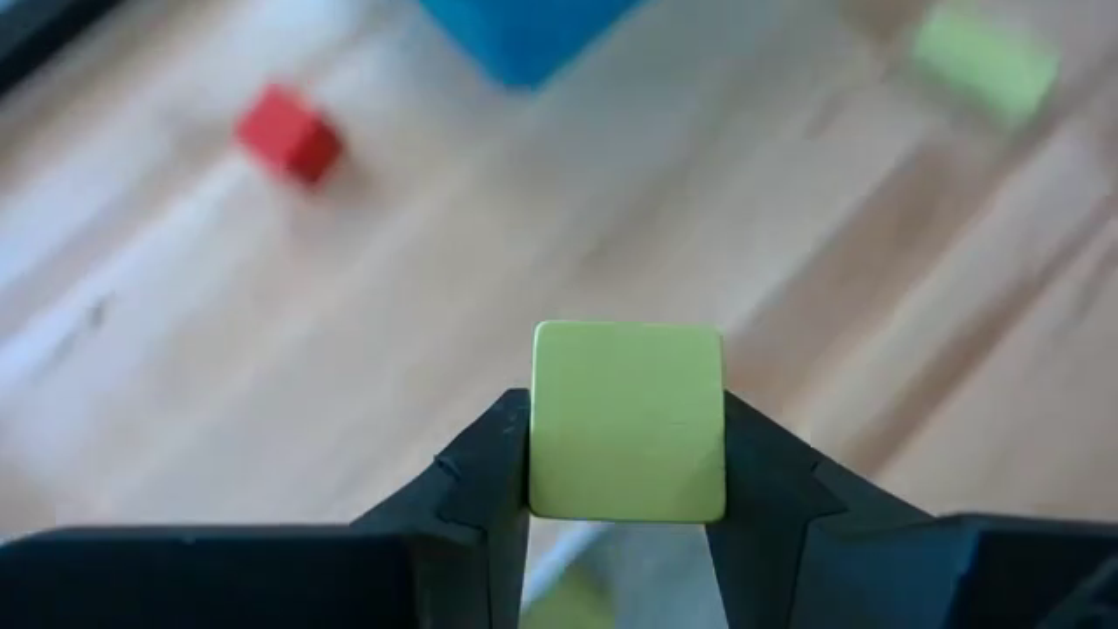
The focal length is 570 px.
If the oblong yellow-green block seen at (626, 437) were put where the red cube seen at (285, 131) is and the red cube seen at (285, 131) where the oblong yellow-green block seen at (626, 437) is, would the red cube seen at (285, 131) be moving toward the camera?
yes
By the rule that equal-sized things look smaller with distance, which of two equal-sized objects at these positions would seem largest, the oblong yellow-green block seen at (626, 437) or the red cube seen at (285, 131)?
the oblong yellow-green block
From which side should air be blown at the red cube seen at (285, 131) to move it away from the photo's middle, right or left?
right
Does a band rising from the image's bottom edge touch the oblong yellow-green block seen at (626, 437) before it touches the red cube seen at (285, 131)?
yes
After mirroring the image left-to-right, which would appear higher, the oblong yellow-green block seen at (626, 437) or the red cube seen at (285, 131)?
the red cube
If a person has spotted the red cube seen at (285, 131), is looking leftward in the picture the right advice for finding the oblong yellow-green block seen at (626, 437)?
no
